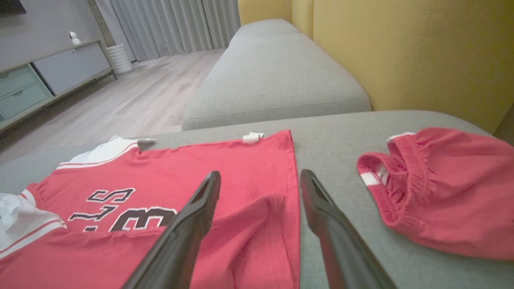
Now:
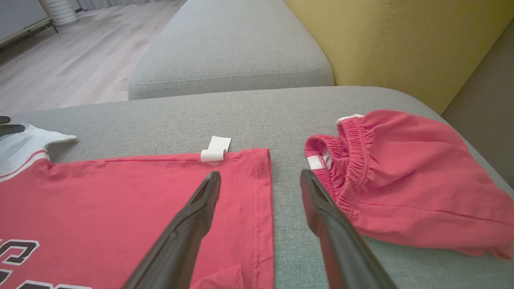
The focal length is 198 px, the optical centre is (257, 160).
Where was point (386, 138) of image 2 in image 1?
[442, 153]
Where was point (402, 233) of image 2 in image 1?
[474, 243]
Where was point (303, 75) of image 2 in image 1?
[340, 103]
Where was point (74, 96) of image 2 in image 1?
[129, 131]
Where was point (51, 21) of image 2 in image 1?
[112, 70]
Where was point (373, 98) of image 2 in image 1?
[417, 120]
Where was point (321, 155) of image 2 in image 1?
[375, 172]
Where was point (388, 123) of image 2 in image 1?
[441, 139]
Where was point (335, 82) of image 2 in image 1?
[373, 109]
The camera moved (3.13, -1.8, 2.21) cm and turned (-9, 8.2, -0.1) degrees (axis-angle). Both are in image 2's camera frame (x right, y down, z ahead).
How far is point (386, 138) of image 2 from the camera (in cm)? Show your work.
Same point in image 1: (442, 153)
Lens distortion: too large to triangulate
Depth by eye ≈ 20.9 cm
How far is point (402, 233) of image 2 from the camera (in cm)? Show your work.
Same point in image 1: (474, 243)
Lens distortion: too large to triangulate
Depth by eye ≈ 15.3 cm
